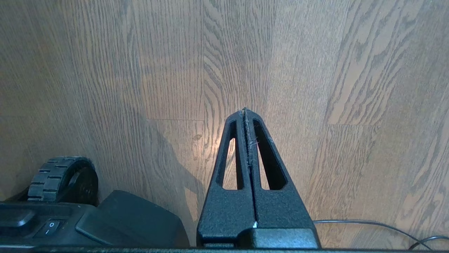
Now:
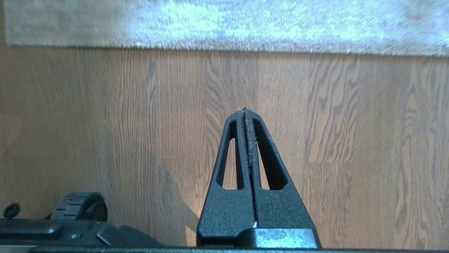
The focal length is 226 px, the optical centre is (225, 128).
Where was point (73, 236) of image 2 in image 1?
[51, 224]
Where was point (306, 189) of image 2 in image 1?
[320, 153]
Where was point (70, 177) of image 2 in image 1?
[48, 138]
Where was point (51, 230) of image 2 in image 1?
[22, 222]
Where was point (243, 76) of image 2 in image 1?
[255, 9]
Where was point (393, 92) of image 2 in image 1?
out of view
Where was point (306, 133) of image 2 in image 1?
[331, 89]
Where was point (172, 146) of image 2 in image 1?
[162, 104]
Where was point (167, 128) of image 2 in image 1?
[154, 82]
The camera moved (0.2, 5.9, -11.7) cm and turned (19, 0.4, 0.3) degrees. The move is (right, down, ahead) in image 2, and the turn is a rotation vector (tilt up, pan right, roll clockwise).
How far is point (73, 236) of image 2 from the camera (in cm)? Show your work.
In image 1: (51, 224)
Lens distortion: small
Without the rotation = (51, 224) rotated by (-19, -0.4, -0.3) degrees = (7, 334)
Parallax in y = 334 - 236 = 98 px
Pixels from centre = 334 - 128 = 206 px
Depth = (focal length * move down - pixels from centre * move ahead) / parallax = (226 * 5.9 - 206 * (-11.7)) / 98 = (1333.4 - (-2410.2)) / 98 = 3743.6 / 98 = 38.2 cm
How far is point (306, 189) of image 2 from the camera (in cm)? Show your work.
In image 1: (320, 153)
Lens distortion: small
Without the rotation = (320, 153) rotated by (-19, -0.4, -0.3) degrees = (328, 234)
Parallax in y = 234 - 189 = 45 px
Pixels from centre = 234 - 128 = 106 px
Depth = (focal length * move down - pixels from centre * move ahead) / parallax = (226 * 5.9 - 106 * (-11.7)) / 45 = (1333.4 - (-1240.2)) / 45 = 2573.6 / 45 = 57.2 cm
